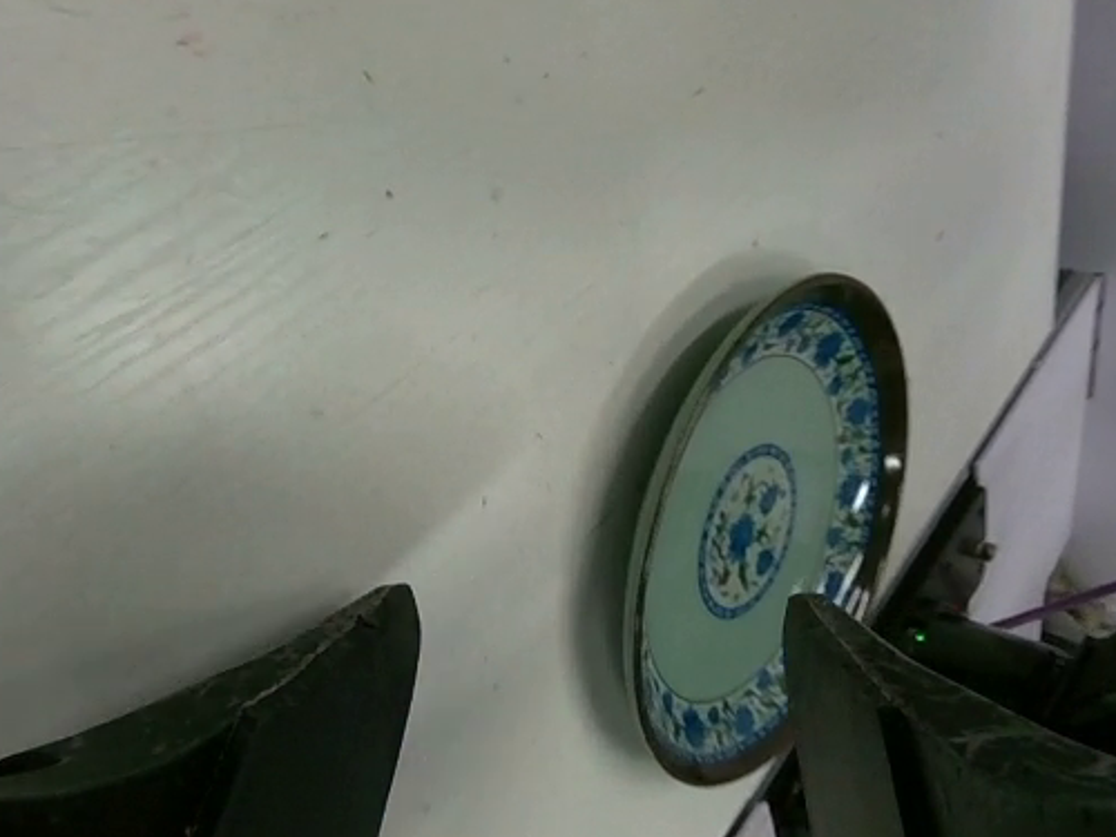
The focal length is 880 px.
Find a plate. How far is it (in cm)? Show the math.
Position in the image: (775, 483)
Endpoints: (701, 782), (828, 276)
Span in the image = sqrt((828 - 701)**2 + (782 - 276)**2) = 522 px
Physical span ~ 14.4 cm
Distance from the camera = focal length * physical span / span in the image = 880 * 14.4 / 522 = 24.3 cm
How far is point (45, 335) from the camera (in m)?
0.109
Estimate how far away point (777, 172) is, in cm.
22.9
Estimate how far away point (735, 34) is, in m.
0.200
